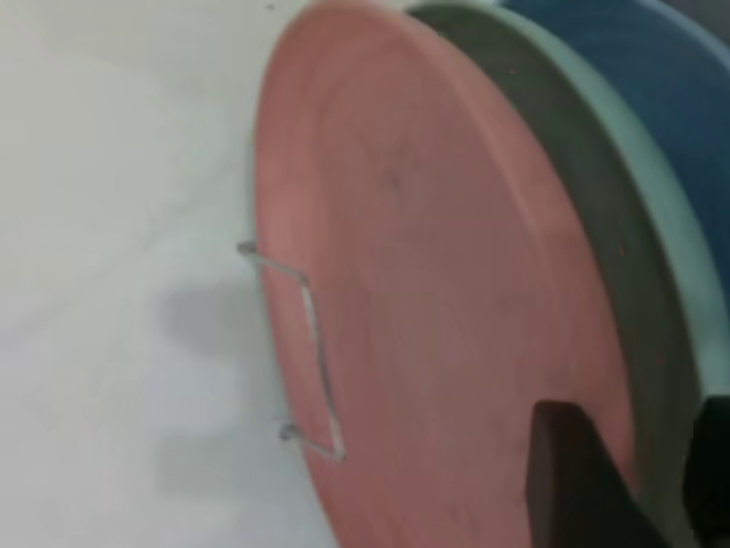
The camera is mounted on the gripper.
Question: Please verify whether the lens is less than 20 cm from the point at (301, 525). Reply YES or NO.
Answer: NO

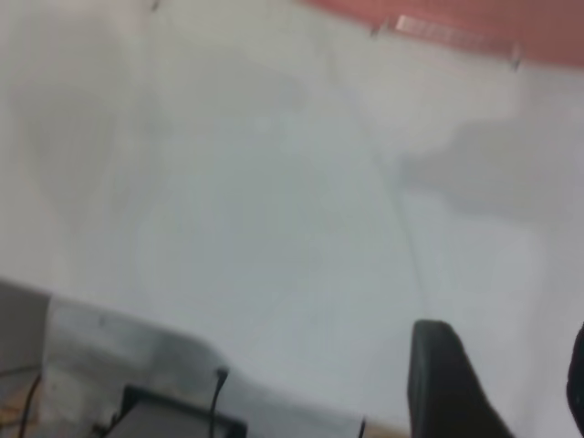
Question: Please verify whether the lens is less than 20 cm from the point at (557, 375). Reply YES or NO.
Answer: NO

